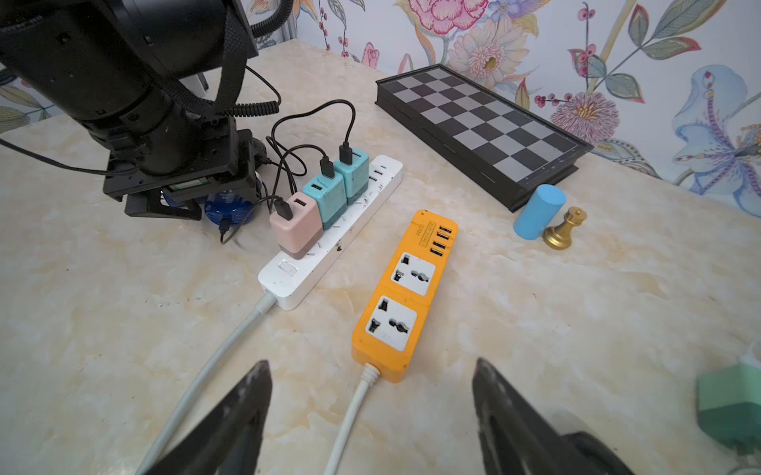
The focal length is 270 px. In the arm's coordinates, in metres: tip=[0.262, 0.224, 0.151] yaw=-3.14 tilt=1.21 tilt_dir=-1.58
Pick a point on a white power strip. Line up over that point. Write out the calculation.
White power strip: pixel (289, 276)
Spot straight below the gripper: (366, 437)
Offset right in the picture: about -0.075 m
Offset up in the picture: about 0.111 m
Picture right, in the arm's axes = (cos(yaw), sin(yaw)) = (cos(-3.14), sin(-3.14)) = (-1.000, -0.002)
Picture up, in the arm's axes = (-sin(yaw), cos(yaw)) = (0.002, -1.000)
Move = offset right * picture right + offset up * picture up = -0.075 * (-1.000, -0.002) + 0.111 * (0.002, -1.000) = (0.075, -0.111) m
Target = tip + move = (0.262, 0.224) + (0.075, -0.111) = (0.337, 0.113) m
Distance to move = sqrt(0.075^2 + (-0.111)^2) = 0.134 m
Lined up before the move (within 0.02 m)? 0.134 >= 0.02, so no
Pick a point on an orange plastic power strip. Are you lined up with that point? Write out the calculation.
Orange plastic power strip: pixel (389, 325)
Spot straight below the gripper: (366, 437)
Offset right in the picture: about 0.017 m
Offset up in the picture: about 0.066 m
Picture right, in the arm's axes = (cos(yaw), sin(yaw)) = (cos(-3.14), sin(-3.14)) = (-1.000, -0.002)
Picture up, in the arm's axes = (-sin(yaw), cos(yaw)) = (0.002, -1.000)
Move = offset right * picture right + offset up * picture up = 0.017 * (-1.000, -0.002) + 0.066 * (0.002, -1.000) = (-0.017, -0.066) m
Target = tip + move = (0.262, 0.224) + (-0.017, -0.066) = (0.245, 0.158) m
Distance to move = sqrt((-0.017)^2 + (-0.066)^2) = 0.068 m
Lined up (within 0.02 m)? 0.068 >= 0.02, so no
